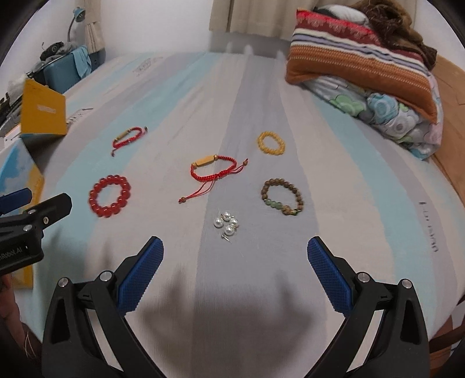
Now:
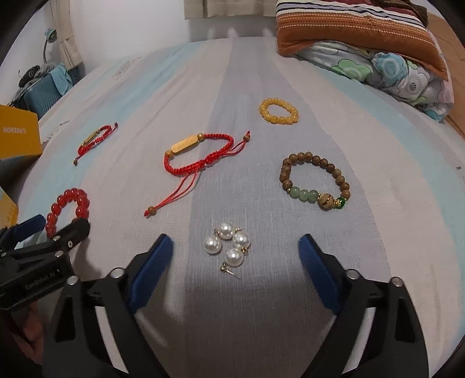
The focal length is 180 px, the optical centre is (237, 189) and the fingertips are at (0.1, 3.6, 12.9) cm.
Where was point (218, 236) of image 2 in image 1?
[222, 218]
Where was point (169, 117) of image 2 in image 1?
[191, 134]
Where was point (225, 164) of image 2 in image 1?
[229, 179]
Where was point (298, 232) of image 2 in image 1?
[267, 224]
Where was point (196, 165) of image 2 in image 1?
[212, 177]
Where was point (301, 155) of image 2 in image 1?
[276, 180]
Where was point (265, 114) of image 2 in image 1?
[261, 145]
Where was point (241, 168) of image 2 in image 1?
[238, 182]
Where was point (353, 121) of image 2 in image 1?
[327, 157]
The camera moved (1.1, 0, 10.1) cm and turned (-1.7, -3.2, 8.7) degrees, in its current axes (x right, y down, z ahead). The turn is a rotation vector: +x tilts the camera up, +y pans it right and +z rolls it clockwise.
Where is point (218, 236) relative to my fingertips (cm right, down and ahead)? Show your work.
In image 1: (222, 218)
Lens distortion: too large to triangulate
Estimated depth ~ 11.4 cm
Right of the camera ~ -1.3 cm
Down from the camera ~ 3.1 cm
From the fingertips = (right, down, depth) - fingertips = (-1.3, 3.1, 11.4) - (0.1, 3.6, 12.9) = (-1.4, -0.5, -1.5) cm
Between the fingers? yes
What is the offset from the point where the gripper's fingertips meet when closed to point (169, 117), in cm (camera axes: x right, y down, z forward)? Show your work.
In image 1: (191, 134)
Lens distortion: too large to triangulate
Estimated depth ~ 23.0 cm
Right of the camera ~ -9.8 cm
Down from the camera ~ -10.4 cm
From the fingertips = (right, down, depth) - fingertips = (-9.8, -10.4, 23.0) - (0.1, 3.6, 12.9) = (-9.9, -14.0, 10.1) cm
Between the fingers? no
